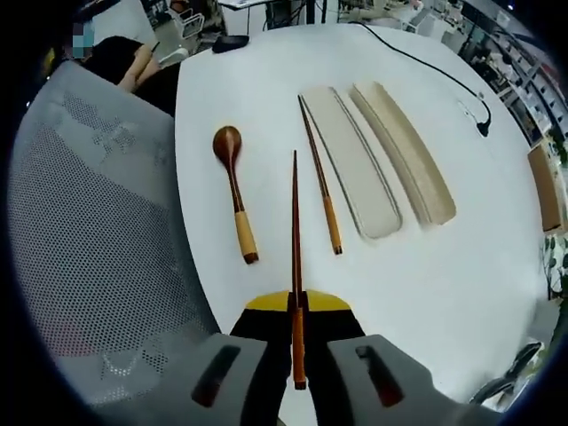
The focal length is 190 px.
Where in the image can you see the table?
[461, 284]

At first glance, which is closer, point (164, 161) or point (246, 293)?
point (246, 293)

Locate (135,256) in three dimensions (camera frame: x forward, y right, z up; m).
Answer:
(0.158, -0.187, -0.058)

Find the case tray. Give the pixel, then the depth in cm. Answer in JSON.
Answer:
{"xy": [351, 164], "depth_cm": 21.4}

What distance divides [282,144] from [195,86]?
256 mm

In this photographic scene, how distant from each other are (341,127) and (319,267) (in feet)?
0.591

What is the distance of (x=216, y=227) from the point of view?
19.7 cm

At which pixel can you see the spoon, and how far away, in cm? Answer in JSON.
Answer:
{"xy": [233, 190], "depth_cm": 20.4}

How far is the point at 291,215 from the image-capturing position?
19.9 centimetres

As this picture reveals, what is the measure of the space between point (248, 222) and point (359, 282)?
0.438 ft

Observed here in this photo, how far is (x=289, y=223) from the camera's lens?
0.196 metres

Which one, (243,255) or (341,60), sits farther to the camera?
(341,60)

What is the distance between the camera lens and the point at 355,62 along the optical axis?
290mm

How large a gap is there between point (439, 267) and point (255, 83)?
39.4cm

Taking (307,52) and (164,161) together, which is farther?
(307,52)

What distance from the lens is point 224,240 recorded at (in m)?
0.193

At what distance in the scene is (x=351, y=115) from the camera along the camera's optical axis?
23.8 cm

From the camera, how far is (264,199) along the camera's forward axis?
8.08 inches

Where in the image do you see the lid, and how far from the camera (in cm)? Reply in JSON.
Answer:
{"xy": [404, 151], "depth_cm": 20.9}

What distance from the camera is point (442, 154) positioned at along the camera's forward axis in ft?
0.713

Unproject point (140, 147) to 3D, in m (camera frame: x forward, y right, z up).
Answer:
(0.213, -0.242, 0.095)
